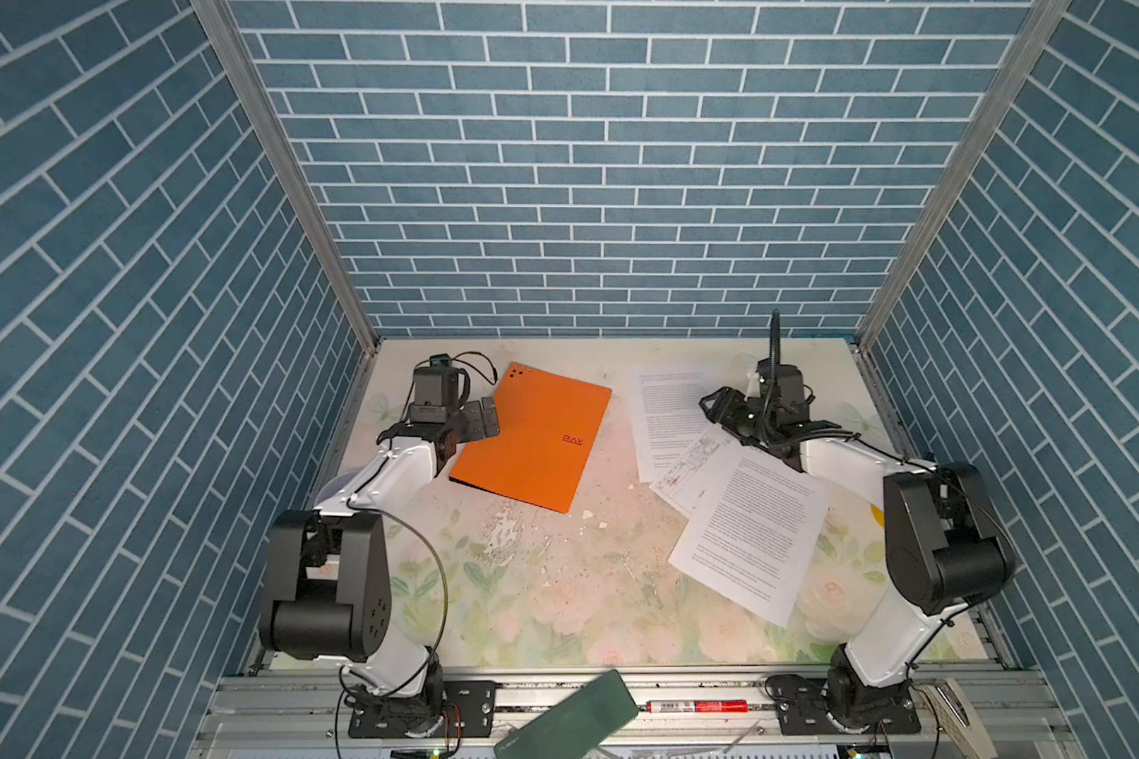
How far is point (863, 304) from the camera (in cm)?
121.2
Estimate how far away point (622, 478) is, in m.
1.008
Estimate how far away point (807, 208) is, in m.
1.011
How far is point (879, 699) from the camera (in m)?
0.663
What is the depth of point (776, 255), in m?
1.105
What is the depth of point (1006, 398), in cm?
84.6
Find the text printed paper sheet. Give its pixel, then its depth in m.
(746, 537), 0.928 m
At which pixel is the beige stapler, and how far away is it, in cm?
(956, 719), 72.6 cm
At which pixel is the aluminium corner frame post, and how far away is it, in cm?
(938, 222), 101.7 cm
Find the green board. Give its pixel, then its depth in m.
(606, 695), 0.750 m
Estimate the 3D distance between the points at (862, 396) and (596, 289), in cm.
63.8
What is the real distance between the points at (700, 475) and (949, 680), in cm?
47.7
